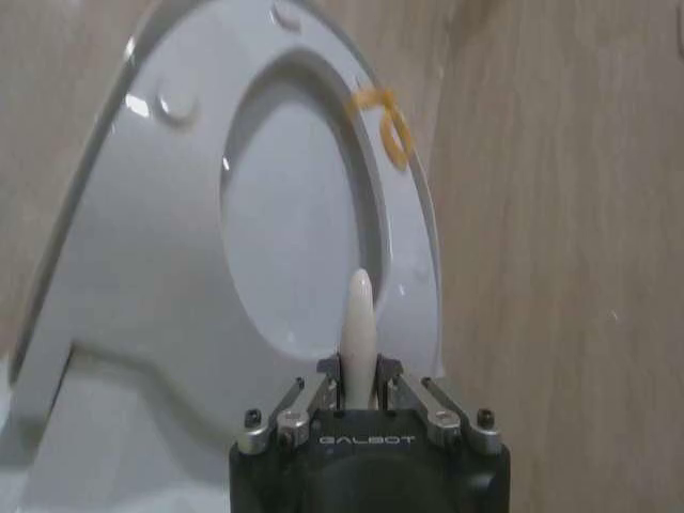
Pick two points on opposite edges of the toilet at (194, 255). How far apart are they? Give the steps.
Actual size ~ 40.1 cm
Edge pixels: (48, 255), (438, 255)
Size in pixels = 438 - 48 = 390 px
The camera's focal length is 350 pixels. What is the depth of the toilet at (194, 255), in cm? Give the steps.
Depth = focal length * actual size / size in pixels = 350 * 40.1 / 390 = 36.0 cm
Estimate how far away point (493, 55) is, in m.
0.93
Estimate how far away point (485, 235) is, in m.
0.78
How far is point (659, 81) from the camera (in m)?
0.57
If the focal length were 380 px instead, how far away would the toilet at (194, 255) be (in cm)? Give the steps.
Depth = focal length * actual size / size in pixels = 380 * 40.1 / 390 = 39.1 cm
